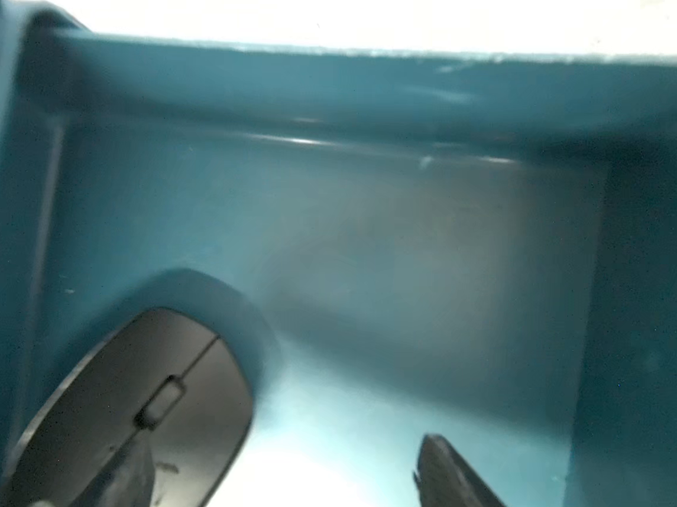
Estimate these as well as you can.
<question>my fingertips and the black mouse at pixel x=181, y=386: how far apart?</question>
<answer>Approx. 0.058 m.</answer>
